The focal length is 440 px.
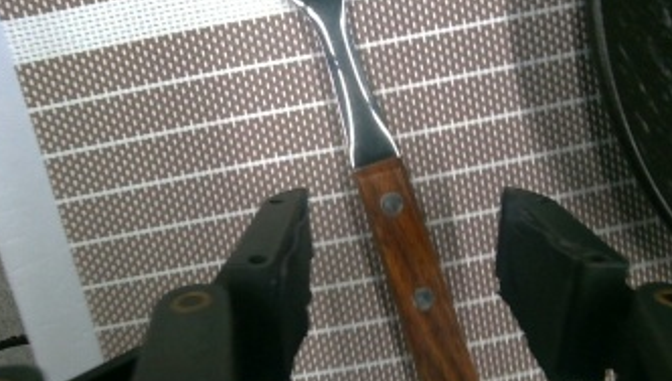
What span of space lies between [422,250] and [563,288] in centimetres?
4.9

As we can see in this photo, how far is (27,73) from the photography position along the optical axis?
0.404 feet

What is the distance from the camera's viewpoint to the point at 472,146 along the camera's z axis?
0.397 feet

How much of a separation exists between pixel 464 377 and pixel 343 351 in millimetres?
36

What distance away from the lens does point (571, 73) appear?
117mm

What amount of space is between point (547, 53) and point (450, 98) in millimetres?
29

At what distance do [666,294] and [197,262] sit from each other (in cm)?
11.2

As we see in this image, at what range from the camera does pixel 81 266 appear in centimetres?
13.1

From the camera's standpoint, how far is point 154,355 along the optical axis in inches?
2.20

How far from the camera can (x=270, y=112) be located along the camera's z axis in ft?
0.400

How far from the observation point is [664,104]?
0.100 metres

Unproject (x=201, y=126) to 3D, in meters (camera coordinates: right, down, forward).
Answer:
(-0.037, -0.017, 0.123)

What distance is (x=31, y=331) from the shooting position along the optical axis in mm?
135

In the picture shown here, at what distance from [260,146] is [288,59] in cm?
2.5

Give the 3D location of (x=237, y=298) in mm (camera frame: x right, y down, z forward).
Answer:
(-15, 17, 69)

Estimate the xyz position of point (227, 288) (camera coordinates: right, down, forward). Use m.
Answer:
(-0.016, 0.015, 0.069)

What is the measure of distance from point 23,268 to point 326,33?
11.0 cm

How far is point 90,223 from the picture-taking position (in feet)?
0.423
